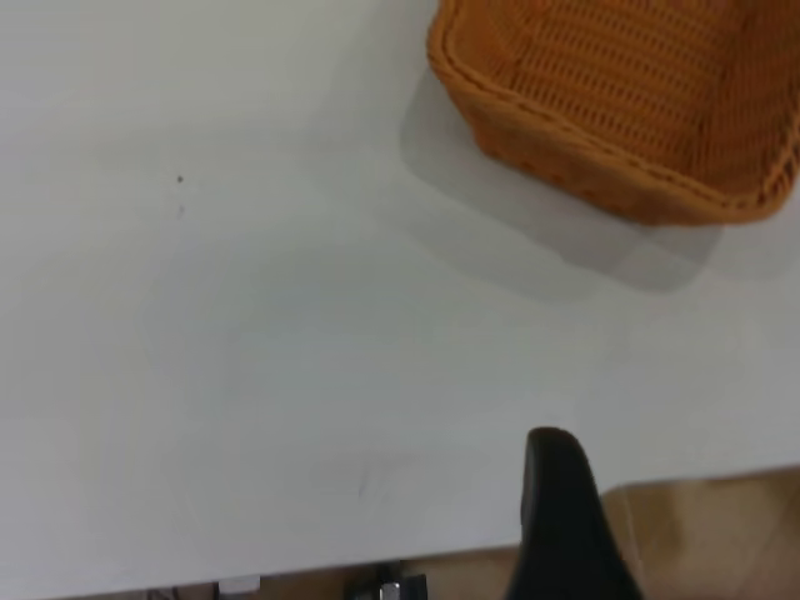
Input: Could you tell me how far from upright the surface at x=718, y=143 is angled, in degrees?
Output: 24 deg.
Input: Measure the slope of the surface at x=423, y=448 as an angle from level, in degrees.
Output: 0 deg.
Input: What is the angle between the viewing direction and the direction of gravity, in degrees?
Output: 21 deg.
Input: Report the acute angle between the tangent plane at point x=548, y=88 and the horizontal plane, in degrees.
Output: 5 deg.
